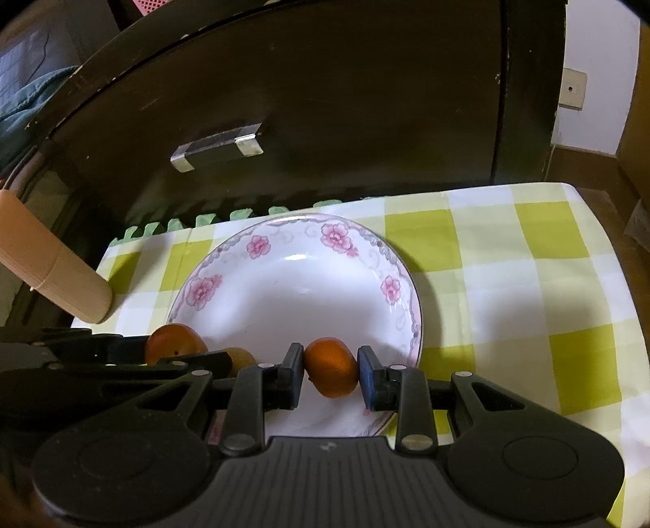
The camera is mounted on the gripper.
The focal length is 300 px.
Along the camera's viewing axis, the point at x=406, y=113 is nineteen centimetres out.
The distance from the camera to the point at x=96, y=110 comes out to nineteen centimetres.
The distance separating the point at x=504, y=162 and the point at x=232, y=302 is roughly twenty-five centimetres.
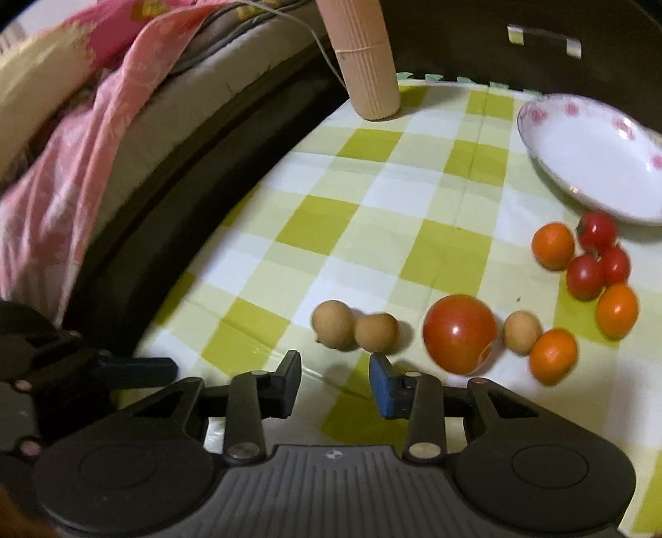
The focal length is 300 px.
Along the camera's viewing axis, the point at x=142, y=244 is twenty-four centimetres out.
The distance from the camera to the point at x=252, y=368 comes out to twenty centimetres.
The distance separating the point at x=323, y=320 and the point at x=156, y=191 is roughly twenty centimetres.
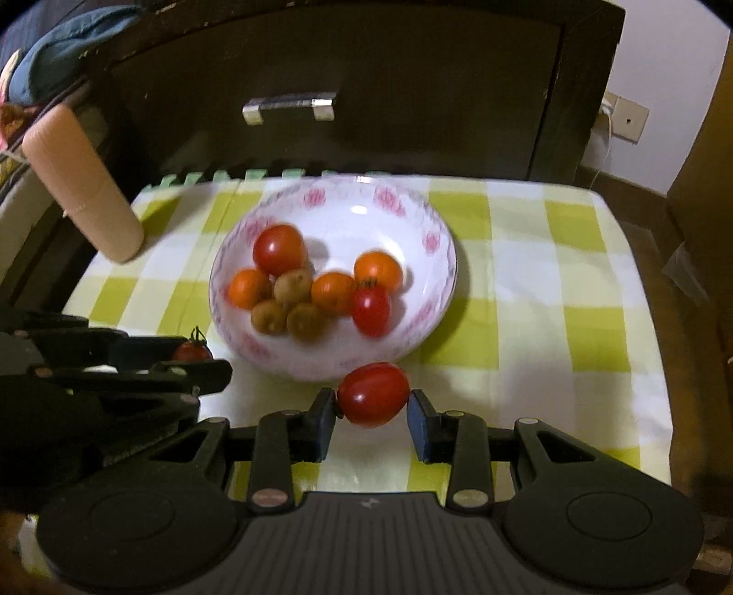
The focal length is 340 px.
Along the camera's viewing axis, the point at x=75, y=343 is twelve centimetres out.
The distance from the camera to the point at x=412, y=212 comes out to twenty-six centimetres.
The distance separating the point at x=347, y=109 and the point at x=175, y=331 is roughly twenty-five centimetres.
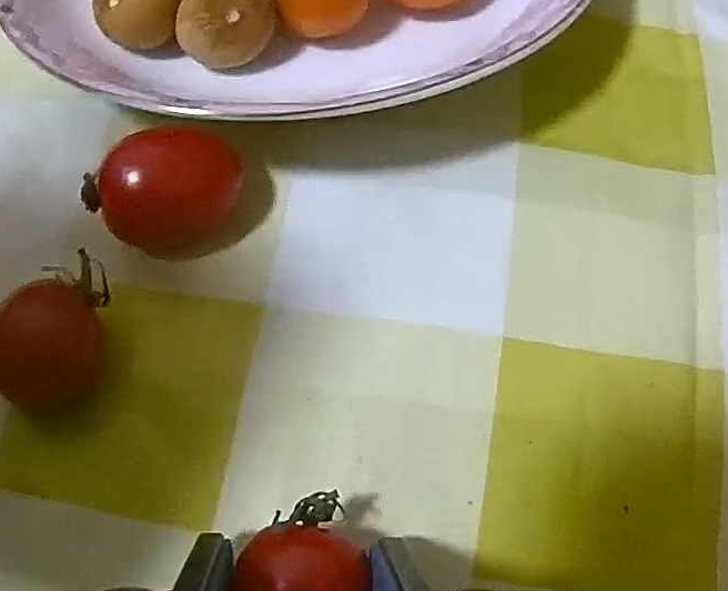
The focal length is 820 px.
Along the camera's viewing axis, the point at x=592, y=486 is seventeen centimetres out.
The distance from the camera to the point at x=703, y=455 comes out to eighteen centimetres.
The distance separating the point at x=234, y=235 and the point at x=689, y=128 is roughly thirteen centimetres.
